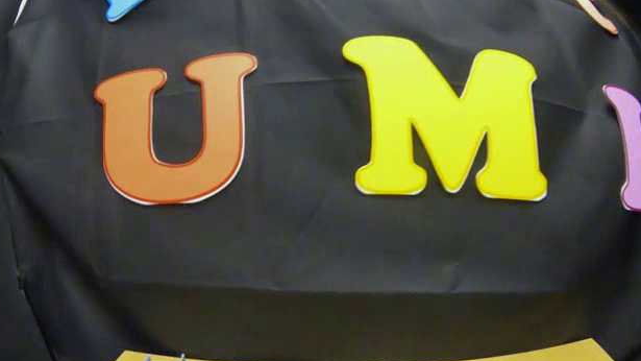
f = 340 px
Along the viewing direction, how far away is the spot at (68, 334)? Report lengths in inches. 19.7 in
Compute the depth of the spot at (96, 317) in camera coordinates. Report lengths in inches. 20.1 in
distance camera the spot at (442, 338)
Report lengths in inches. 20.1 in
